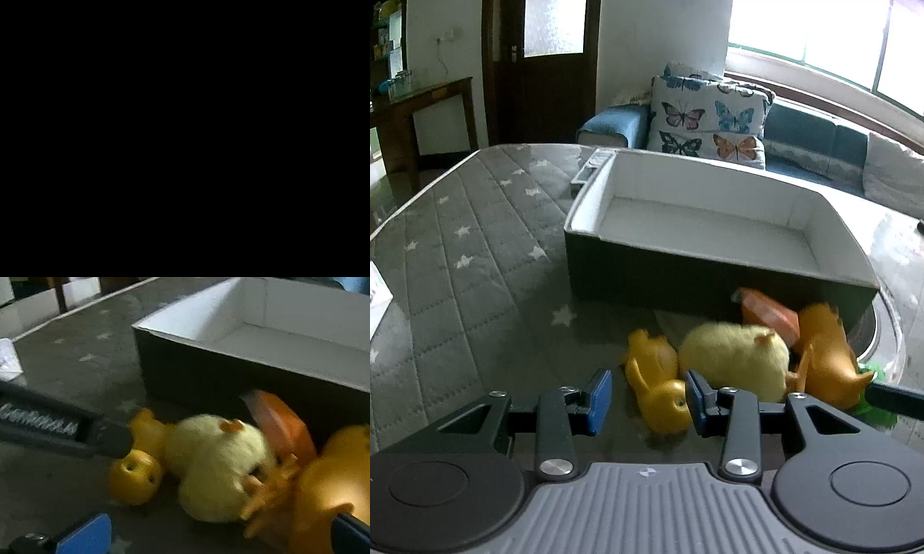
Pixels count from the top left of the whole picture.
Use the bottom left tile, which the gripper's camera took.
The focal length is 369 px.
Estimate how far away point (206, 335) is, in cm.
38.0
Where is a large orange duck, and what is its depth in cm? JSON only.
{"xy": [341, 484], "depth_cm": 16.6}
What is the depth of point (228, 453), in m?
0.188
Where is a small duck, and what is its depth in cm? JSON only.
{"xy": [139, 465], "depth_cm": 21.7}
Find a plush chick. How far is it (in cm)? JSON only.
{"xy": [220, 465], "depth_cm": 18.6}
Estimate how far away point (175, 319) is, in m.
0.330
